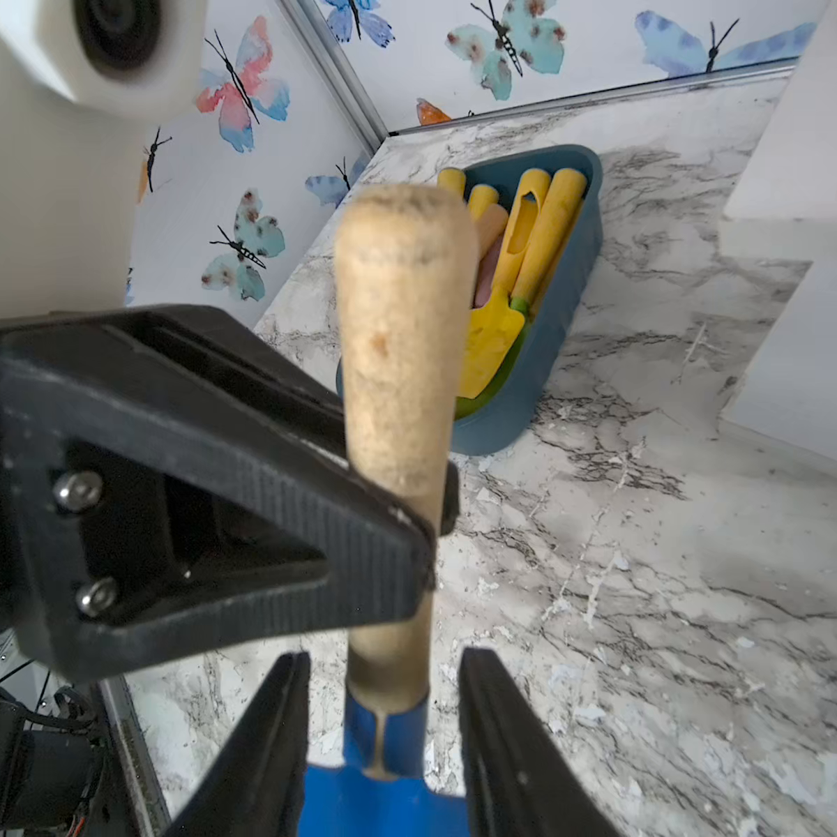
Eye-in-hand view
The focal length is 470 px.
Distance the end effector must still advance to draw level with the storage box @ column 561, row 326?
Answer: around 27.5 cm
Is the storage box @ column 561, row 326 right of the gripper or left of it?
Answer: right
